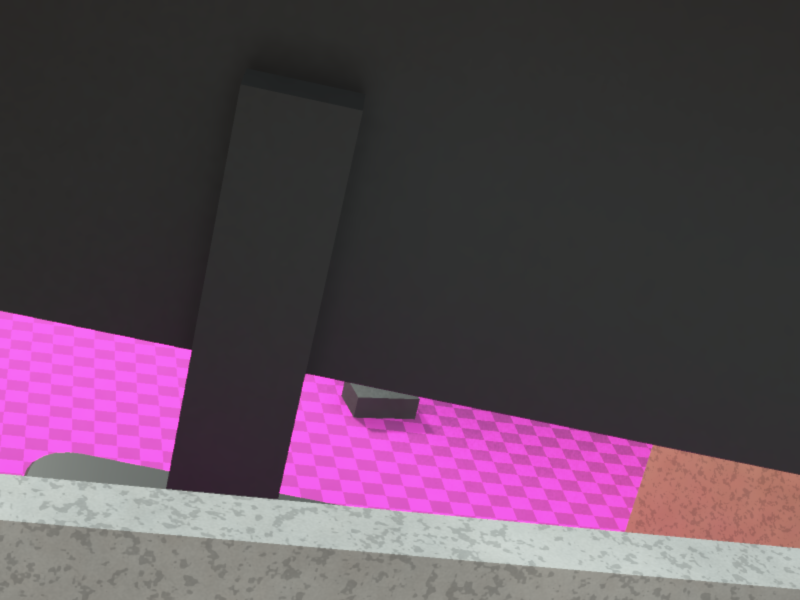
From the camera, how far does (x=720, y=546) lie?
1.451 ft

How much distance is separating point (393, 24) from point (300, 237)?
10.5 centimetres

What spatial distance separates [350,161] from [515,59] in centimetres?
8.8

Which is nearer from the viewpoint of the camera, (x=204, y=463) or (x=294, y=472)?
(x=204, y=463)

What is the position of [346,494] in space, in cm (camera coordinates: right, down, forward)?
(-3.2, 11.5, 96.9)

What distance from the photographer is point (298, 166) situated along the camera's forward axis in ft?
2.407

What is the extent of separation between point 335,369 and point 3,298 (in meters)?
0.165

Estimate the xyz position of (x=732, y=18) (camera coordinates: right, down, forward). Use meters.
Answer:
(0.148, -0.125, 0.728)

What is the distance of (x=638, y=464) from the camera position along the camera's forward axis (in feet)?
3.552

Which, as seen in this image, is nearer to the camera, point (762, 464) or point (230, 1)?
point (230, 1)

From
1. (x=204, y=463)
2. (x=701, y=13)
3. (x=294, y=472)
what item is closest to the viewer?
(x=701, y=13)

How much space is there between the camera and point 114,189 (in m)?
0.768

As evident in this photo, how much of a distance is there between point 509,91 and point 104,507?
0.397m

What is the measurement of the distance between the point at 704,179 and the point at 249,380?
0.234 meters

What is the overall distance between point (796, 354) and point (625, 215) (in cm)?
11.3

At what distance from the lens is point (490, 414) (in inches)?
43.37

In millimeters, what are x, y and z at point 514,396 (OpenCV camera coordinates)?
(57, 48, 808)

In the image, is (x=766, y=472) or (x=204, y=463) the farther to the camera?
(x=766, y=472)

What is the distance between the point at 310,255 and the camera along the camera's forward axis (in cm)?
75.1

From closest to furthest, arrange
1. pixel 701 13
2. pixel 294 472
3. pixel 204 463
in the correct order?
pixel 701 13, pixel 204 463, pixel 294 472

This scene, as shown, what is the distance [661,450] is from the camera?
3.102 ft

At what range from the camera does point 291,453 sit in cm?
99.8

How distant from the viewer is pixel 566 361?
0.800 metres
